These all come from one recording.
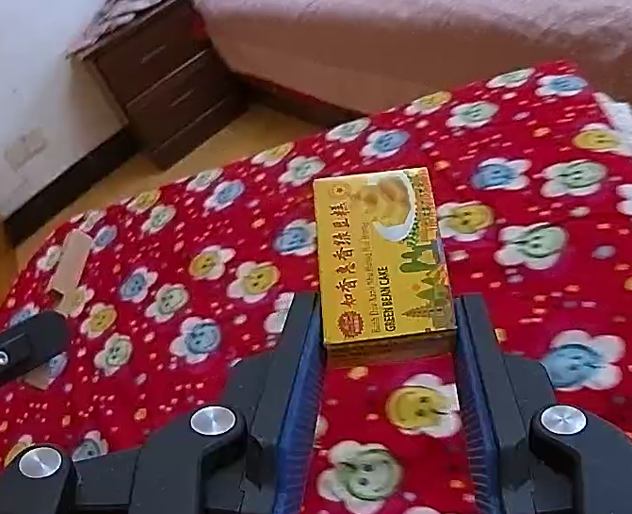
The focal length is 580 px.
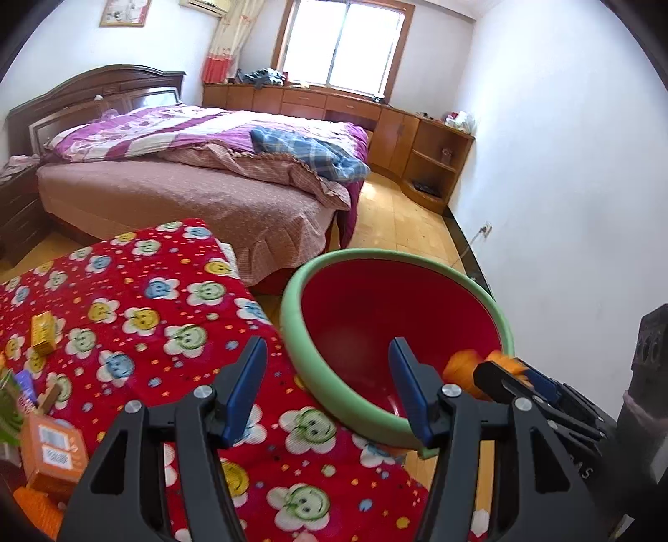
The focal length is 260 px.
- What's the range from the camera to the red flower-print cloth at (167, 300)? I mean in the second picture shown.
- 214 mm
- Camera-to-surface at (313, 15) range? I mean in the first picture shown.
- 1299 mm
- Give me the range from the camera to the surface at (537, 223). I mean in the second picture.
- 893 mm
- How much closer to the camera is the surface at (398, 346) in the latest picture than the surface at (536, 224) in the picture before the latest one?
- 210 mm
